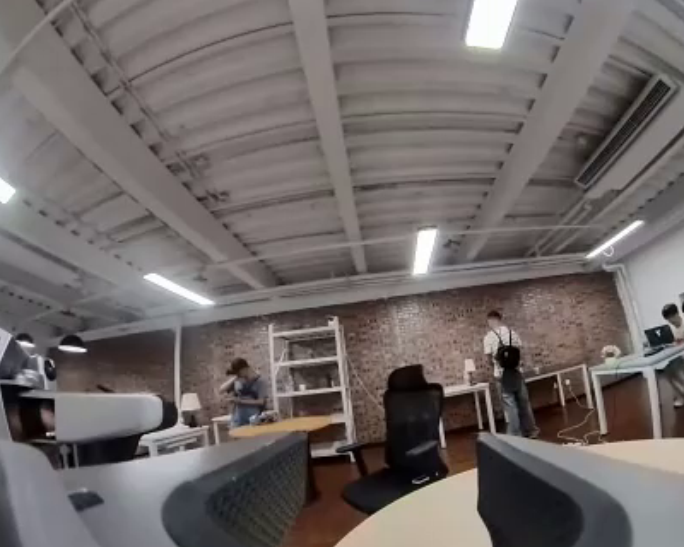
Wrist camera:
(1) Distance of the surface at 303,313 from camera < 10 m?
Solution: yes
(2) Give me the range from the camera to the surface at 414,188. (Unit: meters)
Solution: 2.66
(3) Compare the depth of the surface at 412,310 and the surface at 279,91. Which is farther?
Solution: surface at 412,310
(4) What's the depth of the surface at 337,257 in this frame in meters?
Solution: 3.96
(5) Between the surface at 253,229 and the surface at 503,202, which is nearer the lens?
Solution: surface at 503,202
